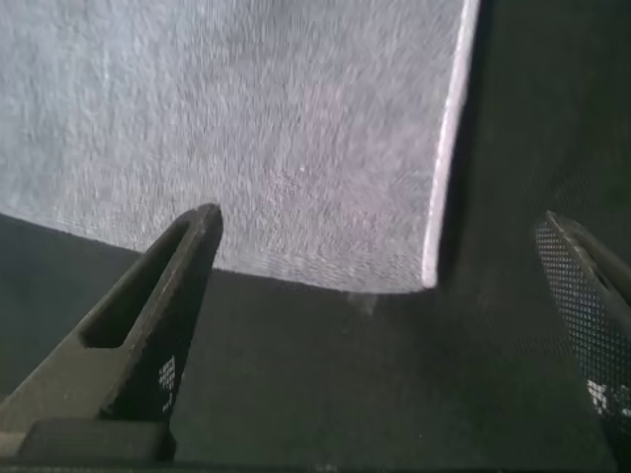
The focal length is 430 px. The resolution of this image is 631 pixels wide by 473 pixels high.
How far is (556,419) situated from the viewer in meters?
0.185

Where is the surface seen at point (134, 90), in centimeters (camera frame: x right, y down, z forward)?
(-9.2, -7.5, 22.3)

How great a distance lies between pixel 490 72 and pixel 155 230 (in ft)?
0.591

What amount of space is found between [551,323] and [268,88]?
16.6 centimetres

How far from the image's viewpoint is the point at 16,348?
29.2 cm

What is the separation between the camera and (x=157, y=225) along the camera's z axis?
0.757 ft

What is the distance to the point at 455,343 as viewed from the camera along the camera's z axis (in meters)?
0.196

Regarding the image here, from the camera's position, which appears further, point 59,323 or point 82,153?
point 59,323

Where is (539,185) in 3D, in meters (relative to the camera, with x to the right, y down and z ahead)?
(0.095, -0.021, 0.175)

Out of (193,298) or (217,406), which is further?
(217,406)

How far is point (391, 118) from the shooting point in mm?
185

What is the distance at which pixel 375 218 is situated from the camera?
0.193 m

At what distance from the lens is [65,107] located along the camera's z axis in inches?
9.44

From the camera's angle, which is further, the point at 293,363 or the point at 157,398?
the point at 293,363

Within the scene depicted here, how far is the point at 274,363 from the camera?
0.228m

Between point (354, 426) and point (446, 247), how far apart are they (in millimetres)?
105

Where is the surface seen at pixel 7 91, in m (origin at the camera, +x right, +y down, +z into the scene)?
(-0.176, -0.083, 0.255)

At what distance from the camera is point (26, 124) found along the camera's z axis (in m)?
0.252

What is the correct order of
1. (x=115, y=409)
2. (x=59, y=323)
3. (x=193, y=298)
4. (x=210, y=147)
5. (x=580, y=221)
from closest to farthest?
(x=115, y=409) → (x=193, y=298) → (x=580, y=221) → (x=210, y=147) → (x=59, y=323)

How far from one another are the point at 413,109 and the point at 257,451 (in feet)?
0.652

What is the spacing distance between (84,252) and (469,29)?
23.8cm

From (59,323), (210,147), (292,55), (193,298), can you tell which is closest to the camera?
(193,298)

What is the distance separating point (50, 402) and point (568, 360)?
192 mm
